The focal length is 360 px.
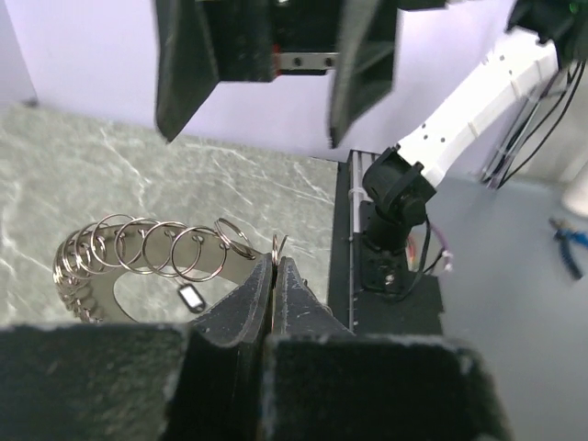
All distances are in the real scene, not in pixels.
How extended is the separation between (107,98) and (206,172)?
1.065 feet

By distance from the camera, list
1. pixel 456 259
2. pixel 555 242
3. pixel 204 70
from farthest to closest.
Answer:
pixel 555 242 → pixel 456 259 → pixel 204 70

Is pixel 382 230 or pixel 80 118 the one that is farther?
pixel 80 118

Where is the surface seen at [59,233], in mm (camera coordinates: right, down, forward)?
(-326, 15, 498)

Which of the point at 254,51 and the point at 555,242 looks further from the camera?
the point at 555,242

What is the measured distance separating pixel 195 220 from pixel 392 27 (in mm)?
429

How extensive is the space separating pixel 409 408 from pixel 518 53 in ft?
1.629

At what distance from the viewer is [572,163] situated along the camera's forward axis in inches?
32.38

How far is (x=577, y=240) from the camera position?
0.625 metres

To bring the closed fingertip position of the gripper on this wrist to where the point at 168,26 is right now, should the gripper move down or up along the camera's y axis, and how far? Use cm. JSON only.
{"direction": "up", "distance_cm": 11.8}

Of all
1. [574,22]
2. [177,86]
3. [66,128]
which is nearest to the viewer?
[177,86]

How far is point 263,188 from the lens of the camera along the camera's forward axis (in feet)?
2.107

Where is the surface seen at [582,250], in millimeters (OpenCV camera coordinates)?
(503, 48, 616)

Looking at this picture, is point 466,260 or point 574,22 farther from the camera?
point 466,260

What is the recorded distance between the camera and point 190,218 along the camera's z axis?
0.559 m

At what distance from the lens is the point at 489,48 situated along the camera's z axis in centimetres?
63.0

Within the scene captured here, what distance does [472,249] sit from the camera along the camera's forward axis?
58.4 centimetres

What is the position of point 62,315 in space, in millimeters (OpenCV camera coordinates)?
(-262, 106, 406)

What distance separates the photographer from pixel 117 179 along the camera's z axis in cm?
60.7

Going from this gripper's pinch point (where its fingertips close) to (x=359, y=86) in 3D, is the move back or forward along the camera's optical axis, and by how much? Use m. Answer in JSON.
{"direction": "forward", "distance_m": 0.038}

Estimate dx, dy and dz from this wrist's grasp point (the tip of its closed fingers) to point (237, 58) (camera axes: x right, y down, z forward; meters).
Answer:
(-0.029, -0.122, 0.077)

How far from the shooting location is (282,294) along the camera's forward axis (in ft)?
0.329

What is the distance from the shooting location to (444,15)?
60.9 cm

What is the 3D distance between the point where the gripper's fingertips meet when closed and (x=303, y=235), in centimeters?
41.3

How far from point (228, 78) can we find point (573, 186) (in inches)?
30.50

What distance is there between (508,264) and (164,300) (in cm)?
51.7

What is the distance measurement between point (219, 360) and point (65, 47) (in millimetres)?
894
